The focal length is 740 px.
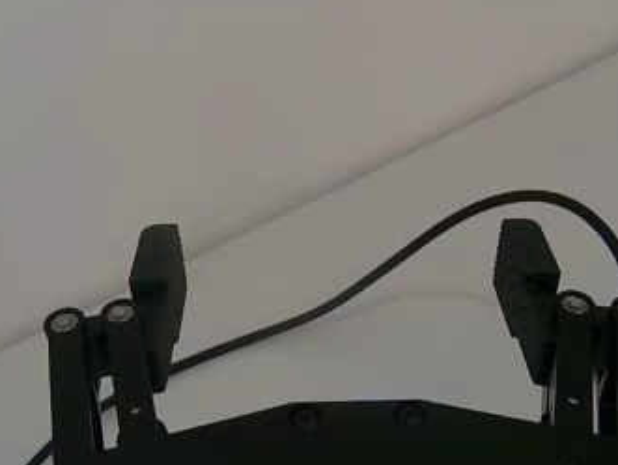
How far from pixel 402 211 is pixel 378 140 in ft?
0.194

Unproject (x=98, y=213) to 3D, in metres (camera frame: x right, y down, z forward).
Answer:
(-0.117, -0.011, 0.412)

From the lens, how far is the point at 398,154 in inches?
19.61

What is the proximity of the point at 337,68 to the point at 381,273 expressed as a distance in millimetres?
128

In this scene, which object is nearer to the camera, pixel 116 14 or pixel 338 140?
pixel 116 14

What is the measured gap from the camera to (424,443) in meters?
0.110

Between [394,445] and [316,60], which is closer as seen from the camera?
[394,445]

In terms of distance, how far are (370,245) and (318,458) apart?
12.57 inches

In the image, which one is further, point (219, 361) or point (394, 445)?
point (219, 361)

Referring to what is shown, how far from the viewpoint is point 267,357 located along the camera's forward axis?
361 millimetres

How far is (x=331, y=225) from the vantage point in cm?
45.3

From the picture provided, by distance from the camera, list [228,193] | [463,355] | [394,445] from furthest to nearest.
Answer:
1. [228,193]
2. [463,355]
3. [394,445]

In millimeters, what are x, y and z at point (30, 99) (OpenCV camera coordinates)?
(-138, -66, 361)

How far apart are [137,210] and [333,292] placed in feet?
0.400

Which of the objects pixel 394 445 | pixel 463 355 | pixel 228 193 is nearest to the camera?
pixel 394 445

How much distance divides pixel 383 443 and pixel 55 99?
0.308m

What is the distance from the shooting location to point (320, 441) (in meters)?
0.111

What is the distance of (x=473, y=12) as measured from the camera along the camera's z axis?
0.458 metres

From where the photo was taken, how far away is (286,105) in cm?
43.3

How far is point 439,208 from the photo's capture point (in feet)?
1.459

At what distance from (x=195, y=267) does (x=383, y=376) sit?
5.95 inches

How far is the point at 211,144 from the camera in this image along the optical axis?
16.71 inches

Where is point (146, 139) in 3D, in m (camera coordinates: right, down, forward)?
(-0.089, -0.052, 0.404)
